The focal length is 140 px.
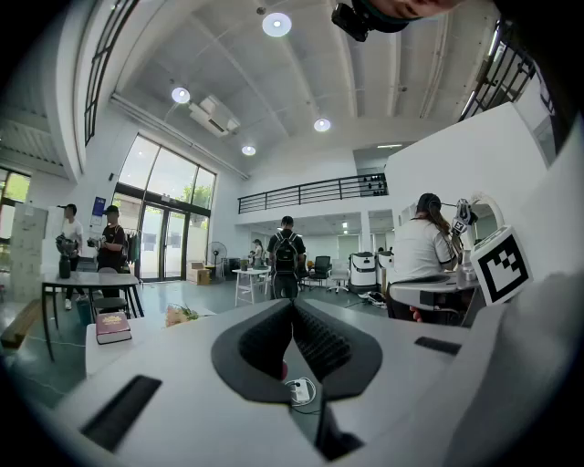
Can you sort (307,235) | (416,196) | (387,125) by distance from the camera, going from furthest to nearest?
(307,235)
(387,125)
(416,196)

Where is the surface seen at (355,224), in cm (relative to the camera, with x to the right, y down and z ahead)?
(275.2, -20.2, 551.2)

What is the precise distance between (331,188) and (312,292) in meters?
3.548

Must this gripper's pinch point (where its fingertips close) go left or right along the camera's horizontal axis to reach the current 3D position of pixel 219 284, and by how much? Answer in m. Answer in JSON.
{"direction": "left", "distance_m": 2.412}

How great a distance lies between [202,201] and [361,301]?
6.191 m

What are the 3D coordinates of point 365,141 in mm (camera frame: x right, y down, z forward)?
(2885, -3367, 4400)

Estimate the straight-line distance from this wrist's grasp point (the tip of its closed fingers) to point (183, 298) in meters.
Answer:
3.860

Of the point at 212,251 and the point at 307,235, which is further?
the point at 307,235

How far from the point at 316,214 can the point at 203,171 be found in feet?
15.960

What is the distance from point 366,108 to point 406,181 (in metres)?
3.303

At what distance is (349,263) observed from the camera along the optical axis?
3451 millimetres

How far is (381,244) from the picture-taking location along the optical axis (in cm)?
557.9

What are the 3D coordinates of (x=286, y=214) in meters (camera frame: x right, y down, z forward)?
(-0.116, -0.566, 5.241)

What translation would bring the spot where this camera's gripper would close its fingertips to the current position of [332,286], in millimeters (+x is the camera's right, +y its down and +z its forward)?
(1222, 1606, 3632)

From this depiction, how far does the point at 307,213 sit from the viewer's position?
492.3cm

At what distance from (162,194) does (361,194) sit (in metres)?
6.727

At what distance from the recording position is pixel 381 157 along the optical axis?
4.571 meters

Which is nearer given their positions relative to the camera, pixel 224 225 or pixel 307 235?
pixel 224 225

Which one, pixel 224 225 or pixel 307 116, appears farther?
pixel 224 225

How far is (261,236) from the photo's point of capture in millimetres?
7228

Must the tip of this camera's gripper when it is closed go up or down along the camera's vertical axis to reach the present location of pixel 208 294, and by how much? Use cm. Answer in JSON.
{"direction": "down", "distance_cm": 166.0}

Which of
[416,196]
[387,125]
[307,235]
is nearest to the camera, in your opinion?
[416,196]

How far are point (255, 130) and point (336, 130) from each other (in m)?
3.342

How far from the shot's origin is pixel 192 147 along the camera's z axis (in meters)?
4.036

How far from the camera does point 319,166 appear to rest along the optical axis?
16.515 ft

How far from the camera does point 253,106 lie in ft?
12.404

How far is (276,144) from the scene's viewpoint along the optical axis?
5.800m
